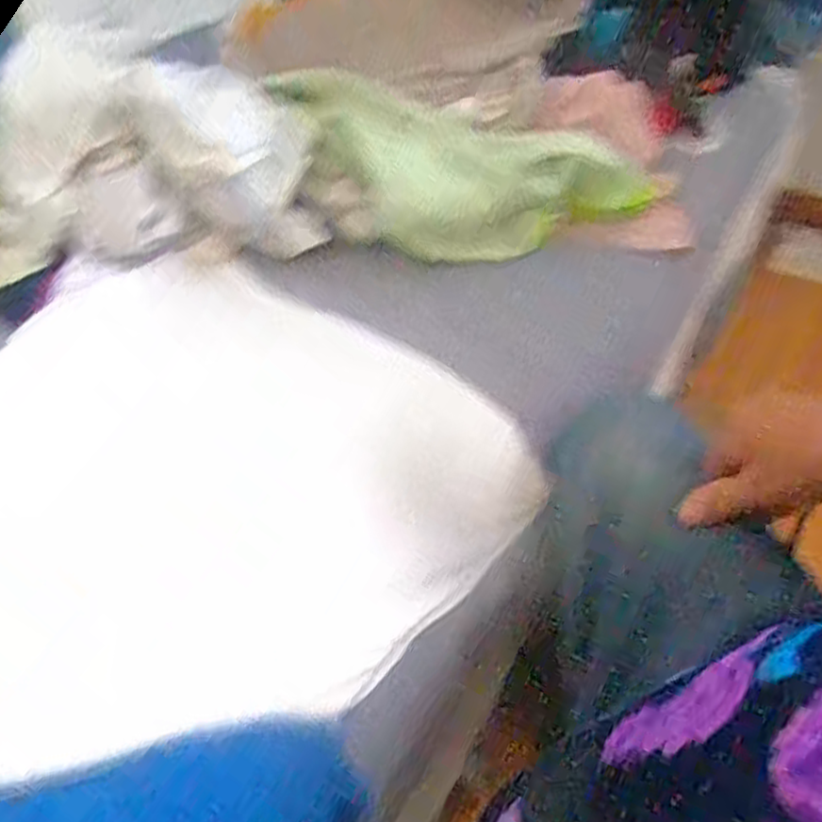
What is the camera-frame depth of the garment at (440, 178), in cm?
69.6
